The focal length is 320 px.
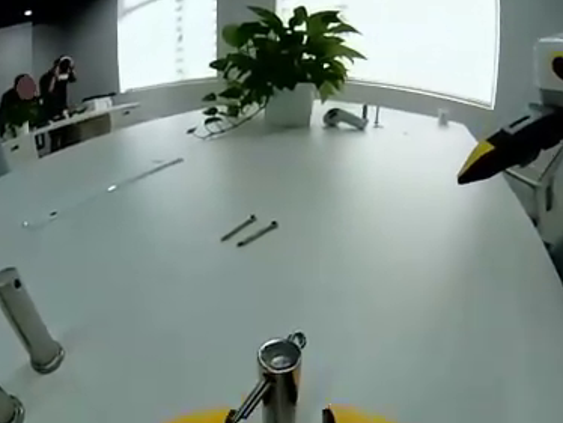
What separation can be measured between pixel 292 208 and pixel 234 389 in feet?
0.753

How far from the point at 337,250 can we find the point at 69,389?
0.740 ft

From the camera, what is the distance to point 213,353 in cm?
16.3

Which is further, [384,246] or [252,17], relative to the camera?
[252,17]

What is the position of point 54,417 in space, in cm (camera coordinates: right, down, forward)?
(-12.0, 10.1, 10.9)

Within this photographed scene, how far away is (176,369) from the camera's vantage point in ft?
0.493

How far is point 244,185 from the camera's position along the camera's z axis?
0.412 meters

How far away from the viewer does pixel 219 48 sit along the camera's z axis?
2.711 metres

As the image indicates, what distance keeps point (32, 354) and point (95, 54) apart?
4841 mm

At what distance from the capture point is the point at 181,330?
17.8 cm

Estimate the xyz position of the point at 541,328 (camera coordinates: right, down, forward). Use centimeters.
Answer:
(20.1, 7.7, 17.3)

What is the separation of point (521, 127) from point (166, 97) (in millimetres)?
3619

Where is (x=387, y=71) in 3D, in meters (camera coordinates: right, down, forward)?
(0.791, -1.093, 2.181)

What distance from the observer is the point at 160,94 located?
3310 millimetres

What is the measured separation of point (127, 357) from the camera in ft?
0.509

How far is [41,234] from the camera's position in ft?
0.989

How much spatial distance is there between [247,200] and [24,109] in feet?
10.548

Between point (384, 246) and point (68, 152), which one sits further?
point (68, 152)

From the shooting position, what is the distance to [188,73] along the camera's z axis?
3.113 metres

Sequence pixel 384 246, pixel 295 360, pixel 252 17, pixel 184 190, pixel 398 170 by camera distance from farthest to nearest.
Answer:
pixel 252 17 > pixel 398 170 > pixel 184 190 > pixel 384 246 > pixel 295 360

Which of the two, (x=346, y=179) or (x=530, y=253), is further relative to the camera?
(x=346, y=179)

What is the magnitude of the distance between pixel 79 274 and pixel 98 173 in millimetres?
344

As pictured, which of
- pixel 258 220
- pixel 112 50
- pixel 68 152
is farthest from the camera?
pixel 112 50
